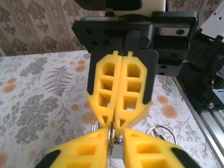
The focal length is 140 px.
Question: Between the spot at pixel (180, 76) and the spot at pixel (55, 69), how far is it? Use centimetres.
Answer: 43.5 cm.

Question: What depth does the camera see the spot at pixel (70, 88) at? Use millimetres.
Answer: 428 mm.

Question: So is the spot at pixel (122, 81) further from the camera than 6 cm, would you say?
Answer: Yes.

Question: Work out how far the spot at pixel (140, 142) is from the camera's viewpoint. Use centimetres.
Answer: 7.0 cm.

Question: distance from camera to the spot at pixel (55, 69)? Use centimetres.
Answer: 50.8 cm.

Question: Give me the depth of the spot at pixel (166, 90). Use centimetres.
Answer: 39.6 cm.

